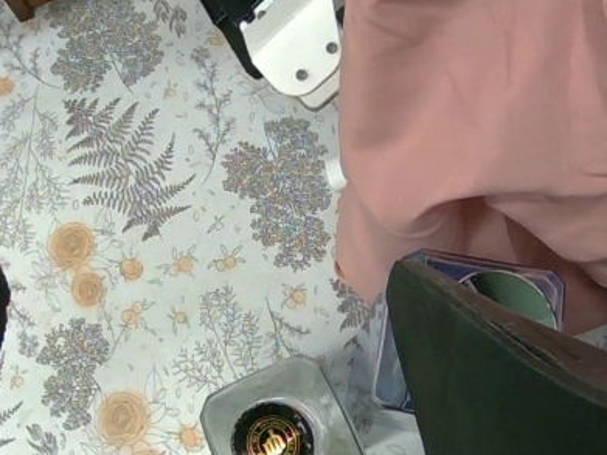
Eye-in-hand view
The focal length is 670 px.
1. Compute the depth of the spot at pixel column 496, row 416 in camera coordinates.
10.4cm.
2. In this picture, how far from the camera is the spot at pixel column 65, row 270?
54.0cm.
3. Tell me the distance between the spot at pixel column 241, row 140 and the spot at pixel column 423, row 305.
45.1cm.
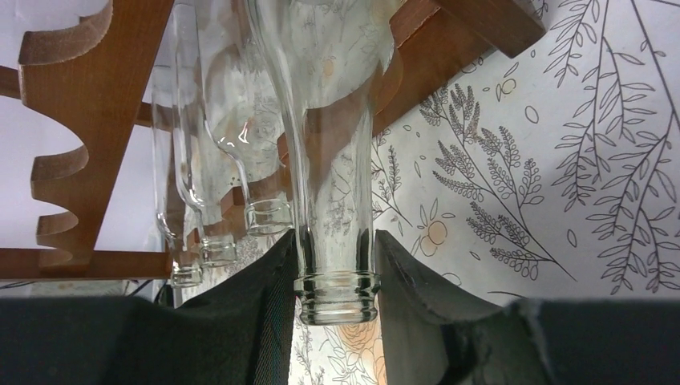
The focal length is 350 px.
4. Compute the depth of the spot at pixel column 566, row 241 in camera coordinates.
11.5cm.
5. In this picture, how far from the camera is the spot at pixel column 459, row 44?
13.9cm.
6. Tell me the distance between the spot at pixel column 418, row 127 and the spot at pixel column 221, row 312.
13.7cm.
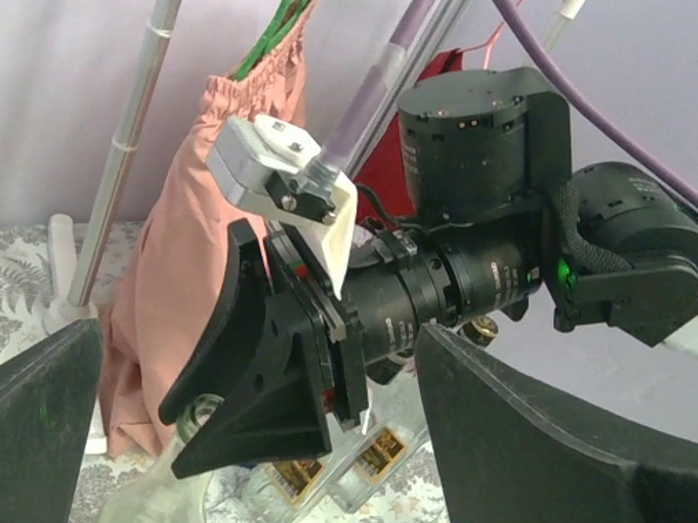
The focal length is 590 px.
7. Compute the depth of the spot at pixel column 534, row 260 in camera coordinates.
30.2cm.
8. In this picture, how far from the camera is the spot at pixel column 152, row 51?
49.6cm.
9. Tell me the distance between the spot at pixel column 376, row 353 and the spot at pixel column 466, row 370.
16.6cm.
